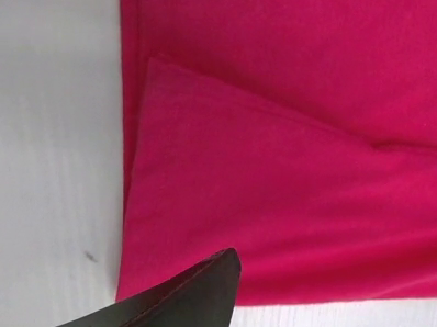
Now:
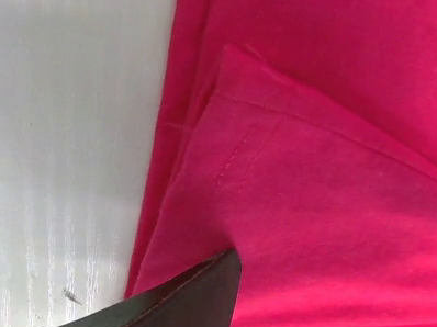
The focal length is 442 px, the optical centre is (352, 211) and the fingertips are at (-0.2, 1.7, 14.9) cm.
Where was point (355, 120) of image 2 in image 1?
[247, 93]
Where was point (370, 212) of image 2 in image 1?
[279, 160]
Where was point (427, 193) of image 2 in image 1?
[318, 141]
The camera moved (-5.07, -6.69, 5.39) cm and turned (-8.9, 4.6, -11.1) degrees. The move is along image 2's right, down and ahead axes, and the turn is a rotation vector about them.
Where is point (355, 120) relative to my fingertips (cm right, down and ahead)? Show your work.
Same point in image 1: (247, 93)
Lens distortion: small
With the camera's turn undone = (247, 93) rotated by (8.9, -4.6, 11.1) degrees = (235, -11)
Disparity in y = -11 - 120 = -131 px
Pixels from centre = -11 - 211 = -222 px
Depth = (focal length × move down - pixels from centre × move ahead) / disparity = (442 × (-6.69) - (-222) × 5.39) / (-131) = (-2956.98 - (-1196.58)) / (-131) = -1760.4 / (-131) = 13.4 cm
Right of the camera = (x - centre x) × depth / focal length = (355 - 352) × 13.4 / 442 = 0.1 cm
Down from the camera = (y - centre y) × depth / focal length = (120 - 211) × 13.4 / 442 = -2.8 cm
Offset = (right, down, depth) - fingertips = (0.1, -2.8, 13.4) - (-0.2, 1.7, 14.9) = (0.3, -4.5, -1.5) cm
Would closing now pinch that exact spot? no
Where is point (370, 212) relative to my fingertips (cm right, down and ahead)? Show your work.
Same point in image 1: (279, 160)
Lens distortion: small
With the camera's turn undone = (279, 160) rotated by (8.9, -4.6, 11.1) degrees = (258, 70)
Disparity in y = 70 - 212 = -142 px
Pixels from centre = 70 - 211 = -141 px
Depth = (focal length × move down - pixels from centre × move ahead) / disparity = (442 × (-6.69) - (-141) × 5.39) / (-142) = (-2956.98 - (-759.99)) / (-142) = -2196.99 / (-142) = 15.5 cm
Right of the camera = (x - centre x) × depth / focal length = (370 - 352) × 15.5 / 442 = 0.6 cm
Down from the camera = (y - centre y) × depth / focal length = (212 - 211) × 15.5 / 442 = 0.0 cm
Offset = (right, down, depth) - fingertips = (0.6, 0.0, 15.5) - (-0.2, 1.7, 14.9) = (0.8, -1.7, 0.6) cm
Would closing now pinch that exact spot? no
